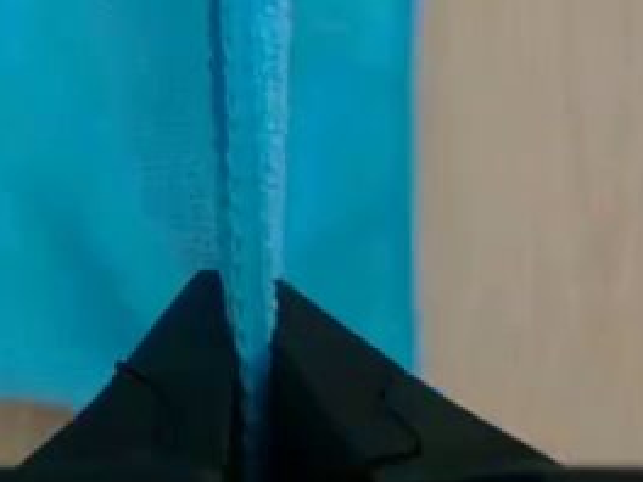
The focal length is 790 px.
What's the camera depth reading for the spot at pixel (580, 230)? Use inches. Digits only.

8.6

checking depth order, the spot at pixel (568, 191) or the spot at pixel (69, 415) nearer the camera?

spot at pixel (69, 415)

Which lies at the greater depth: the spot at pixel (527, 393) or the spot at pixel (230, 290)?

spot at pixel (527, 393)

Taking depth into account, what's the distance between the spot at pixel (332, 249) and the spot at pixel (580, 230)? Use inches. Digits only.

2.6

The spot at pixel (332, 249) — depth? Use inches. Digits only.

7.9

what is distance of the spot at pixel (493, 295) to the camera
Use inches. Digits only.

8.3

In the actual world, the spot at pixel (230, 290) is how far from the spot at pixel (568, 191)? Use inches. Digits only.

5.7

